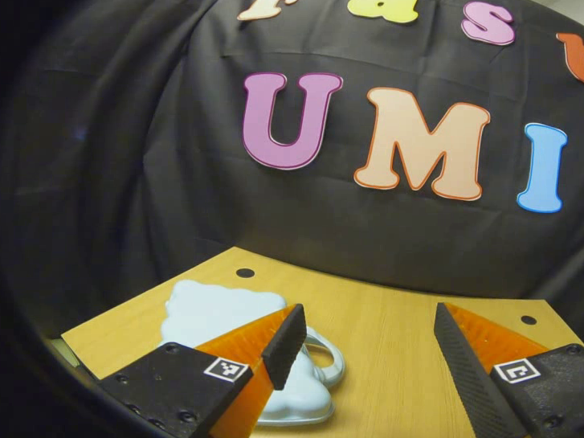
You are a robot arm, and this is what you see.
Compare the depth of the table at <390, 354> and the spot at pixel <392, 160>; which is closer to the camera?
Answer: the table at <390, 354>
For this image, is the spot at pixel <512, 210> less than 19 cm away from the camera?
Answer: no
Is the spot at pixel <447, 21> or the spot at pixel <509, 294> the nearer one?
Answer: the spot at pixel <447, 21>
Of the two, the spot at pixel <454, 249> and the spot at pixel <181, 101>, which is closest to the camera?
Answer: the spot at pixel <454, 249>
How far does the camera sit from the spot at pixel <428, 316>? Measure in centimeters.
Answer: around 53.5 cm
